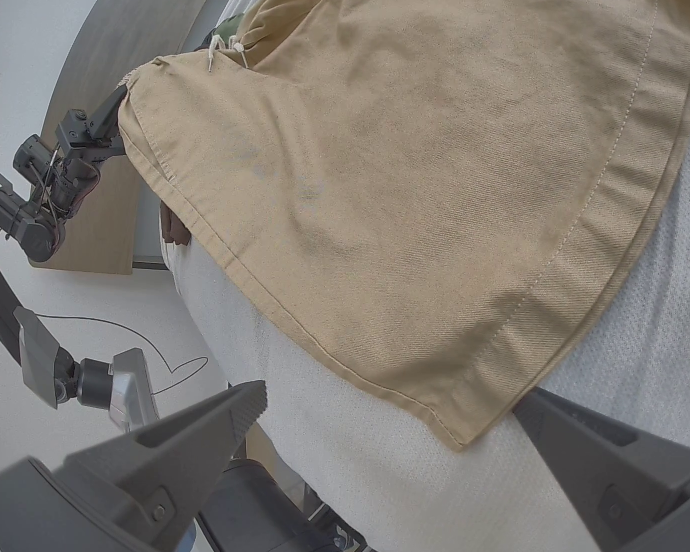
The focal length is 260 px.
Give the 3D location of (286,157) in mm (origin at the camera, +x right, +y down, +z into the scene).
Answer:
(-48, -90, 189)

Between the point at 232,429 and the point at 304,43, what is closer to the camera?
the point at 232,429

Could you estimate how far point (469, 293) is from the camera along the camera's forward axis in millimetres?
95

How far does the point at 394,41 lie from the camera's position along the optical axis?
113 millimetres

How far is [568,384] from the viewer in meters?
0.067

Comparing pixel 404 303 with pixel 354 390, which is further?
pixel 354 390

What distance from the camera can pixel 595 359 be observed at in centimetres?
6.1

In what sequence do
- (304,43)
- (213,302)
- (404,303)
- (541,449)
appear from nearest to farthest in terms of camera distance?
(541,449), (404,303), (304,43), (213,302)

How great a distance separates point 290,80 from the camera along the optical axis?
19.9 centimetres

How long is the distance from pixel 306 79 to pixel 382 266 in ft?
0.565

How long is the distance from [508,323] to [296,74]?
246 millimetres

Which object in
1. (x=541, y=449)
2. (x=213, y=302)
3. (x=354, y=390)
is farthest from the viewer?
(x=213, y=302)

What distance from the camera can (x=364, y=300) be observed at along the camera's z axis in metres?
0.134

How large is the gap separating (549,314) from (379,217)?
89 mm

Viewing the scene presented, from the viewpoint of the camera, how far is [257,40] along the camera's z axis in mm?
212

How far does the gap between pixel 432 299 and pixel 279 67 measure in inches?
10.28

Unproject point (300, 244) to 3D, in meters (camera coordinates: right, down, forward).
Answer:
(-0.029, -0.020, 0.167)

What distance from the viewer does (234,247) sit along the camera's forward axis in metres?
0.186

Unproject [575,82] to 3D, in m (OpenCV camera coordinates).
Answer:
(0.084, -0.072, 0.056)

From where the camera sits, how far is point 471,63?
8.5 cm

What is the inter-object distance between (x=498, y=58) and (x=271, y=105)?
0.196m

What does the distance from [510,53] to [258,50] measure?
274 mm

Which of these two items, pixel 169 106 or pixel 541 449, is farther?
pixel 169 106
